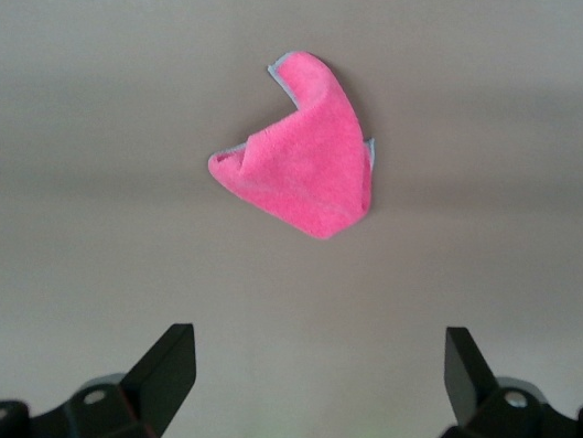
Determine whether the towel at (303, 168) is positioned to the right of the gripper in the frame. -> No.
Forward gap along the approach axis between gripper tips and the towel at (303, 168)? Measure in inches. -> 10.4 in.
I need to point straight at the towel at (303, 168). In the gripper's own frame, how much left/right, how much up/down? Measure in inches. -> Left by 1.4 in, up by 1.6 in.
